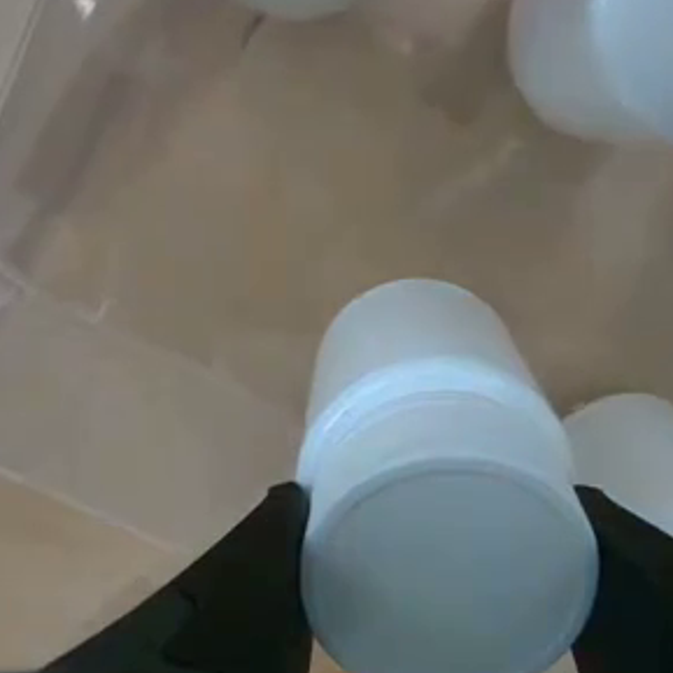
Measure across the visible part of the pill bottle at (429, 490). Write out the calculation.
True size: about 3.2 cm
Opposite edges: (311, 496), (572, 485)
Size in pixels = sqrt((572 - 311)^2 + (496 - 485)^2) = 261 px
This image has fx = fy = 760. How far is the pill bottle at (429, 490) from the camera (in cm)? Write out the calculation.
Depth = focal length * true size / size in pixels = 760 * 3.2 / 261 = 9.3 cm
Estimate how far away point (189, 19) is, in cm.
15.1
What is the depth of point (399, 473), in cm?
8.7
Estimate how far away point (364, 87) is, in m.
0.16
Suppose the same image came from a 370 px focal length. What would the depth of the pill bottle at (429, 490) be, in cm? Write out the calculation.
Depth = focal length * true size / size in pixels = 370 * 3.2 / 261 = 4.5 cm
